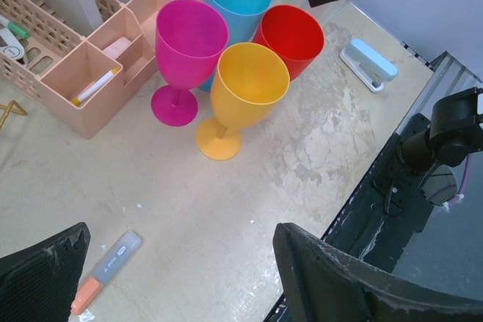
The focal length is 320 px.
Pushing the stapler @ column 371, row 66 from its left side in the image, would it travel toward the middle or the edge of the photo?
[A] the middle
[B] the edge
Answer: B
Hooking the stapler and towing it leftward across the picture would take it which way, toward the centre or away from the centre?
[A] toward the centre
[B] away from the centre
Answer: A
